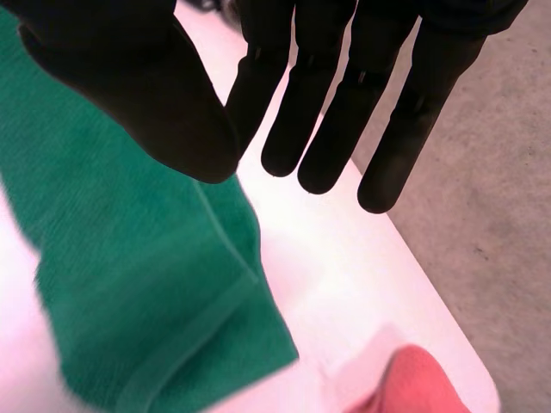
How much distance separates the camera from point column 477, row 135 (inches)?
22.8in or so.
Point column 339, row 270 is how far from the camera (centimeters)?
I'd say 48.3cm.
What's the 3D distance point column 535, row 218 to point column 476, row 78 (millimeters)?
They're about 250mm apart.
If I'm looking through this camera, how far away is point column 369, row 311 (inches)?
18.8in from the camera.
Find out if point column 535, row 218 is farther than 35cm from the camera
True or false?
true
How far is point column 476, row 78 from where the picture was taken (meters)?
About 0.569m.
